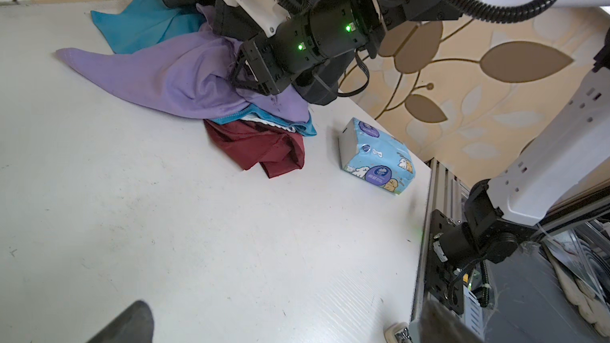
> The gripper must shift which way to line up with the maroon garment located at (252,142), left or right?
left
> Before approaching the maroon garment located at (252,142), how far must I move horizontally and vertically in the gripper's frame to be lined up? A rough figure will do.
left by 49 millimeters, down by 73 millimeters
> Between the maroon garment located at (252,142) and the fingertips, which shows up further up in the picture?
the maroon garment located at (252,142)
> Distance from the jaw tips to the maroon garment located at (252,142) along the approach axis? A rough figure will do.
323 millimeters
